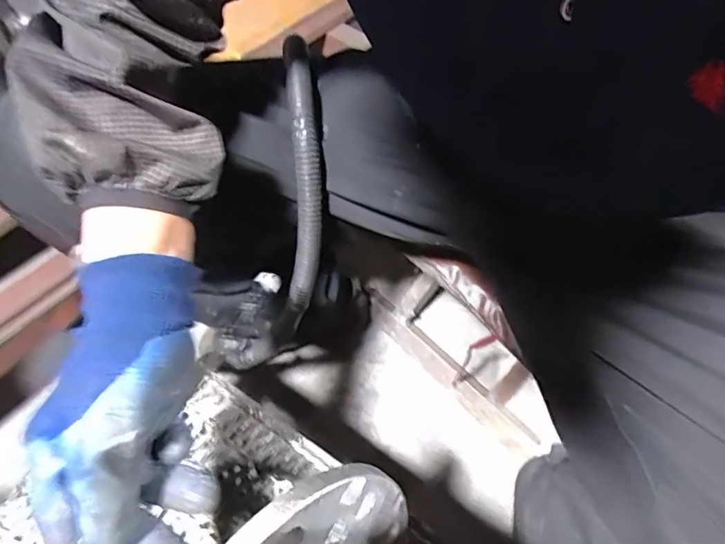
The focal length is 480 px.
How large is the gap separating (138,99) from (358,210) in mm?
180

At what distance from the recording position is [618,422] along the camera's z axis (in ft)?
0.982

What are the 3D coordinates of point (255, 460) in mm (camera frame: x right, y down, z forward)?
(-93, 164, 420)

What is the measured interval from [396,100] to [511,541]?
19.26 inches

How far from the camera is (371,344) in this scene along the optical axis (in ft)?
2.283

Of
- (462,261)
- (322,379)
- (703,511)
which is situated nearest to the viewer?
(703,511)

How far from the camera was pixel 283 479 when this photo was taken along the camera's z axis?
1.347ft

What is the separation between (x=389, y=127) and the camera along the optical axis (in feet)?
1.233

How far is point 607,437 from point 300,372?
0.444 m

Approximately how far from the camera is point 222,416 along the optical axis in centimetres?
43.6

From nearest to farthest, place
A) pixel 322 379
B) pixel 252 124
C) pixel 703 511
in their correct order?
pixel 703 511
pixel 252 124
pixel 322 379

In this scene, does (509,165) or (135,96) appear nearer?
(135,96)

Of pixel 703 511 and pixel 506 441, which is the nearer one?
pixel 703 511

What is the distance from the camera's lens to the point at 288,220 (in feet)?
1.348

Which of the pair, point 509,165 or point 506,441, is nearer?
point 509,165

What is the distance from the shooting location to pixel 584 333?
34.0cm

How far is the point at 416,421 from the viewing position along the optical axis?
0.652 meters

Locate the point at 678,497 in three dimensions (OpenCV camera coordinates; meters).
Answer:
(0.169, 0.121, 0.259)

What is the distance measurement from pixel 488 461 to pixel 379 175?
1.387 feet

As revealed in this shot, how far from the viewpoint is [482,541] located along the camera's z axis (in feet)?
1.800

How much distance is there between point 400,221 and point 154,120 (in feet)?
0.626

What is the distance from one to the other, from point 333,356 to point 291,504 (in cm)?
44.2

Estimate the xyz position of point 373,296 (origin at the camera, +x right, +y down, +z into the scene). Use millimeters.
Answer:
(17, 36, 702)
